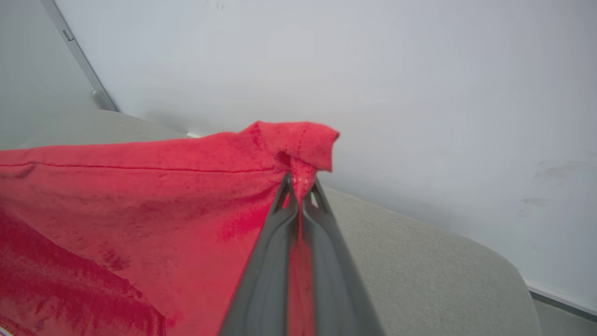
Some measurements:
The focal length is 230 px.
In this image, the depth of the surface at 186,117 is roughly 30.6 inches.
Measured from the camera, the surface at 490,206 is 20.4 inches away.
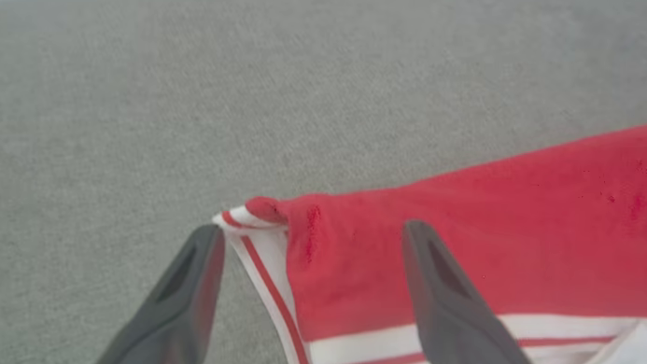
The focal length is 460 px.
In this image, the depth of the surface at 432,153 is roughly 10.4 inches.
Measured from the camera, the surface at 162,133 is 10.2 inches away.
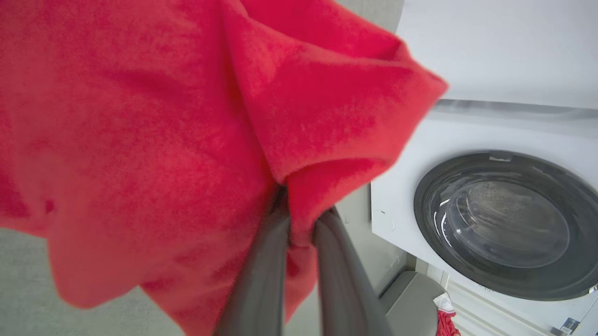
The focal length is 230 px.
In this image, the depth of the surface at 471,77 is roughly 23.2 inches.
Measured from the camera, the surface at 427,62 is 24.7 inches away.
